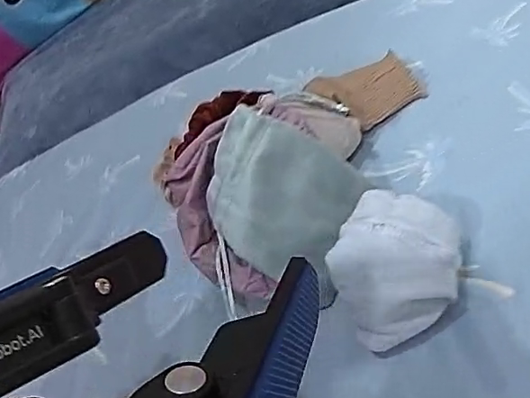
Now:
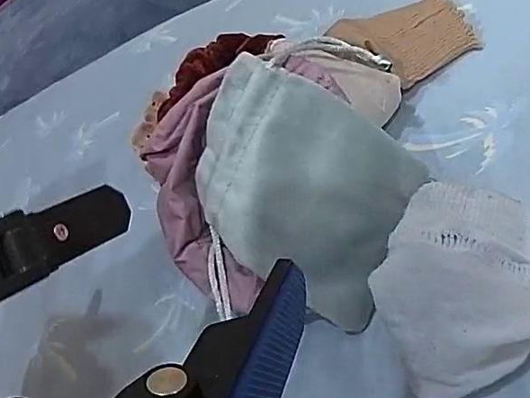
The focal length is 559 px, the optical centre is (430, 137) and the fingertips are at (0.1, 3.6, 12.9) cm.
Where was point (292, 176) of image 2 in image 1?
[275, 192]
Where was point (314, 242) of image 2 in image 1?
[293, 239]
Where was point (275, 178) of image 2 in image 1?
[264, 194]
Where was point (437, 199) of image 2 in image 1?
[373, 200]
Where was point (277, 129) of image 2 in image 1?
[265, 158]
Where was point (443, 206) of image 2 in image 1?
[376, 205]
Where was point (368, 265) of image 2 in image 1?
[326, 249]
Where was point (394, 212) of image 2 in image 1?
[348, 213]
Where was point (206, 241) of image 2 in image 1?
[214, 243]
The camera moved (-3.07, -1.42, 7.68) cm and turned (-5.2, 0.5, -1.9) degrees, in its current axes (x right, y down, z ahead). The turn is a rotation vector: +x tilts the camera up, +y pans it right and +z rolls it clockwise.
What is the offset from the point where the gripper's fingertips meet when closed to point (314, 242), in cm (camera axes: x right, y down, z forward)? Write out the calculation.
Same point in image 1: (293, 239)
Lens distortion: small
With the camera's turn undone = (293, 239) rotated by (5.2, -0.5, 1.9) degrees = (287, 183)
Parallax in y = 183 - 242 = -59 px
Pixels from centre = 183 - 137 = 46 px
Depth = (focal length * move down - pixels from centre * move ahead) / parallax = (559 * (-1.42) - 46 * 7.68) / (-59) = (-793.78 - 353.28) / (-59) = -1147.06 / (-59) = 19.4 cm
Right of the camera ~ -4.2 cm
Down from the camera ~ 3.8 cm
From the fingertips = (right, down, depth) - fingertips = (-4.2, 3.8, 19.4) - (0.1, 3.6, 12.9) = (-4.3, 0.2, 6.5) cm
Between the fingers? no
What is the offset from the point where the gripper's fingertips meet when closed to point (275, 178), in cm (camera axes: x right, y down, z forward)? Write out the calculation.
Same point in image 1: (264, 194)
Lens distortion: small
With the camera's turn undone = (264, 194) rotated by (5.2, -0.5, 1.9) degrees = (259, 138)
Parallax in y = 138 - 178 = -40 px
Pixels from centre = 138 - 137 = 1 px
Depth = (focal length * move down - pixels from centre * move ahead) / parallax = (559 * (-1.42) - 1 * 7.68) / (-40) = (-793.78 - 7.68) / (-40) = -801.46 / (-40) = 20.0 cm
Right of the camera = (x - centre x) * depth / focal length = (275 - 430) * 20.0 / 559 = -5.5 cm
Down from the camera = (y - centre y) * depth / focal length = (178 - 137) * 20.0 / 559 = 1.5 cm
From the fingertips = (right, down, depth) - fingertips = (-5.5, 1.5, 20.0) - (0.1, 3.6, 12.9) = (-5.6, -2.1, 7.1) cm
Between the fingers? no
